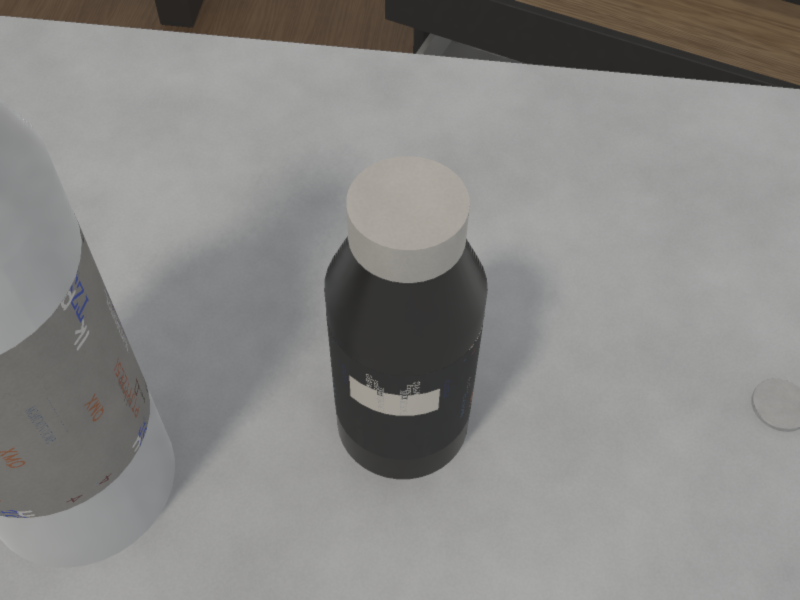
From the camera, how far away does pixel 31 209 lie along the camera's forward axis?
189 mm

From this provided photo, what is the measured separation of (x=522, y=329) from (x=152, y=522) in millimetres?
143

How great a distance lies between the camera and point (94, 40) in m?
0.430

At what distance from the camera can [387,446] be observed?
289mm

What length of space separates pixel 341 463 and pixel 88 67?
0.226 meters

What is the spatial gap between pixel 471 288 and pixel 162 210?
0.173 metres

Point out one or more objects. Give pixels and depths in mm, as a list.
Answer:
- coin (777, 404): 323 mm

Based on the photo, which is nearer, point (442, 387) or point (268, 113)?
point (442, 387)

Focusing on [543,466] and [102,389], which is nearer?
[102,389]

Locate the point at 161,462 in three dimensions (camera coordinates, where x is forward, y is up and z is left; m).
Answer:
(0.291, -0.050, 0.074)

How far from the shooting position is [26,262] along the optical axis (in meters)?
0.190

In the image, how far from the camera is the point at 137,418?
26.4 cm

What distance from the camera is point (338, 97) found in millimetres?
410

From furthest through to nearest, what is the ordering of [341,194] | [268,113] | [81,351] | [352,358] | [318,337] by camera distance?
[268,113] → [341,194] → [318,337] → [352,358] → [81,351]

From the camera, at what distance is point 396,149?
0.393m

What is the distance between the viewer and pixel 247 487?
1.003ft

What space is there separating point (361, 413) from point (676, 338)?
0.422ft

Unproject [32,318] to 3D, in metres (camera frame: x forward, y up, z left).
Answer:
(0.200, -0.004, 0.078)
